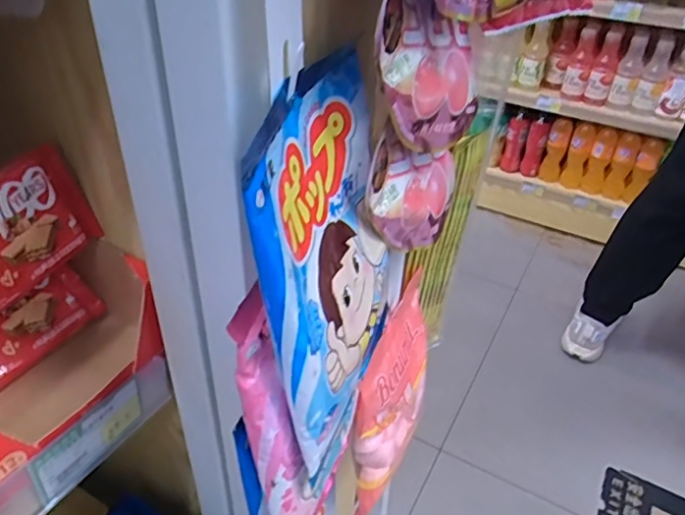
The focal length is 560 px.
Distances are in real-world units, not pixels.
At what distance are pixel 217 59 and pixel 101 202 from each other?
15.9 cm

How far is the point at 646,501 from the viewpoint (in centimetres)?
107.6

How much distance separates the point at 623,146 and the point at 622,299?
2.149ft

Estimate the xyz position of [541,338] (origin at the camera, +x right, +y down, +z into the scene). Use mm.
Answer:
(513, 209, 1443)

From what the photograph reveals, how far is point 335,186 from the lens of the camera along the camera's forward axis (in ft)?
0.938

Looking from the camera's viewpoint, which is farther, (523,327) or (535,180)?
(535,180)

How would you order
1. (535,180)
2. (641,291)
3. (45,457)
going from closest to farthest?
1. (45,457)
2. (641,291)
3. (535,180)

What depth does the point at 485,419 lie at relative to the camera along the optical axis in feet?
4.868

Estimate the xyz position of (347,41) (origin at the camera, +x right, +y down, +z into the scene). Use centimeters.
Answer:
(0.3, -11.0, 28.6)

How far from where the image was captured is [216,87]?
0.217 meters

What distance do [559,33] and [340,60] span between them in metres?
1.679

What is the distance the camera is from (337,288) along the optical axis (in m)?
0.280

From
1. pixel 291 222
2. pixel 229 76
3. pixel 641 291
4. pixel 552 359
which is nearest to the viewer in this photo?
pixel 229 76

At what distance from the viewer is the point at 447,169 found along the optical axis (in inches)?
15.41

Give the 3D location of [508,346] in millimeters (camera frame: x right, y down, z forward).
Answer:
(443, 237, 1488)

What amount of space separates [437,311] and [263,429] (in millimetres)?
326

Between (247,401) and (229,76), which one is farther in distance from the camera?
(247,401)

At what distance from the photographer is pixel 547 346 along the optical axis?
1428 mm

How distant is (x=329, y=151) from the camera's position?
11.06 inches

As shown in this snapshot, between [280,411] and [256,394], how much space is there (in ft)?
0.068

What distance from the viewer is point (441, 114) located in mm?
322

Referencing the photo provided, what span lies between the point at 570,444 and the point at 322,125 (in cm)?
137.9
